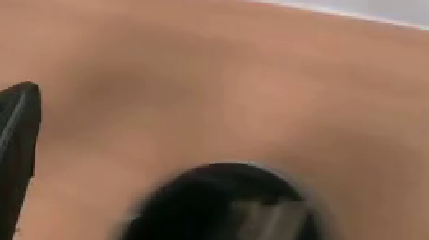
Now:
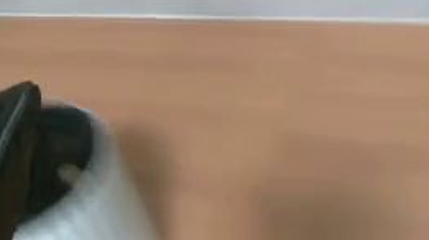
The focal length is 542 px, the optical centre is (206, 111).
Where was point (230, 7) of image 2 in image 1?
out of view
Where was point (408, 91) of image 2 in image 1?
out of view
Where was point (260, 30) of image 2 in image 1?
out of view
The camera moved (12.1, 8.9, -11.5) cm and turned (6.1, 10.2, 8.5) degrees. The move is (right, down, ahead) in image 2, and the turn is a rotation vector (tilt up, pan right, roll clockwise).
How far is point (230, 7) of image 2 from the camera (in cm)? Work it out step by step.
In image 1: out of view, so can't triangulate
Depth by eye ≈ 87.2 cm
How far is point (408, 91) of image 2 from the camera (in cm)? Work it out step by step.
In image 1: out of view, so can't triangulate
Depth by eye ≈ 70.4 cm
